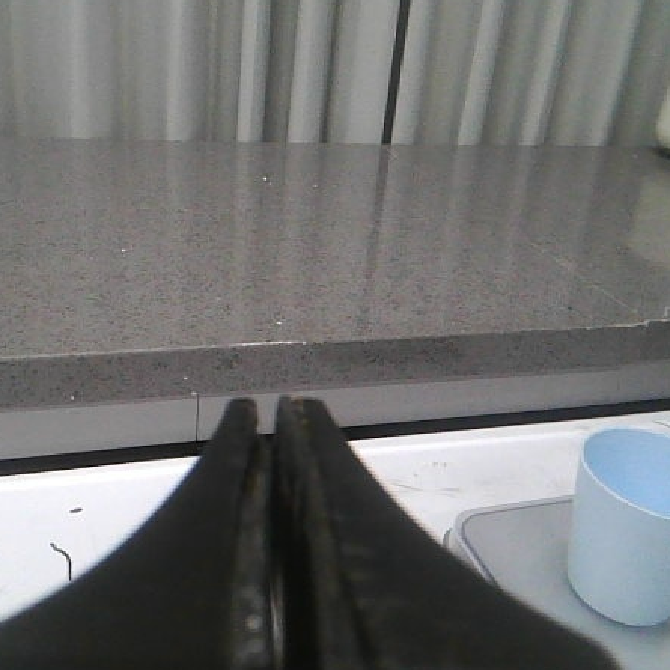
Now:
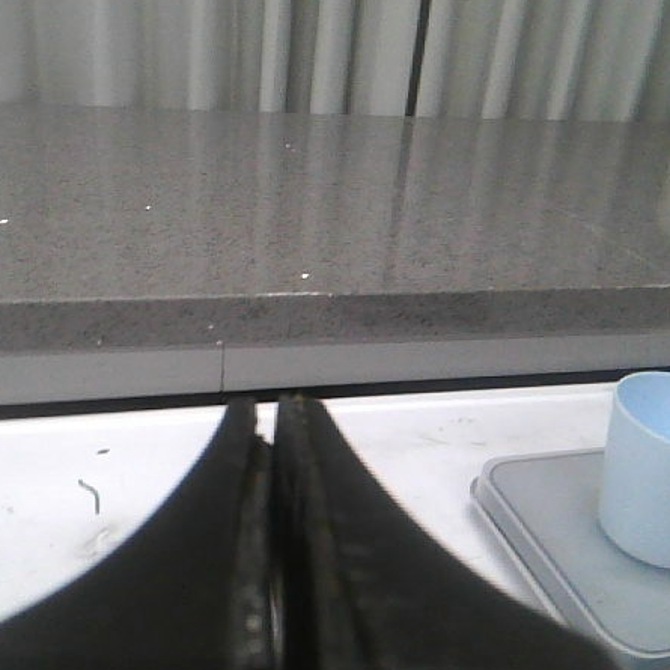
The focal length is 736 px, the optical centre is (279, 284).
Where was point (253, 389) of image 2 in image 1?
hidden
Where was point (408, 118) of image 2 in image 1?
[385, 146]
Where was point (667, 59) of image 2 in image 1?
[639, 82]
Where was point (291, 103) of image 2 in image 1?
[268, 131]
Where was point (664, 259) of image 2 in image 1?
[634, 296]
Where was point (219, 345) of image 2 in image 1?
[193, 396]
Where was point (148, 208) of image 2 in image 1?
[123, 251]
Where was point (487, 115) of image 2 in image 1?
[462, 141]
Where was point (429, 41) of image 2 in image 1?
[404, 68]
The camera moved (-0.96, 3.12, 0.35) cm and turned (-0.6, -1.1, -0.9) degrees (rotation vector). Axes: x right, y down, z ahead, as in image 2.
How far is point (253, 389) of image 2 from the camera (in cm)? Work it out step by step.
Same point in image 1: hidden, so can't triangulate
Depth: about 57.8 cm
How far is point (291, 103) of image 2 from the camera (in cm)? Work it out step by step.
Same point in image 1: (268, 131)
Lens distortion: small
Without the rotation = (268, 131) rotated by (0.6, 1.1, 0.9) degrees = (285, 123)
Shift in y = 123 - 103 = 20 px
Pixels from centre = 123 - 284 = -161 px
Depth = (focal length * move down - pixels from centre * move ahead) / shift = (736 * 3.12 - (-161) * 0.35) / 20 = (2296.32 - (-56.35)) / 20 = 2352.67 / 20 = 117.6 cm
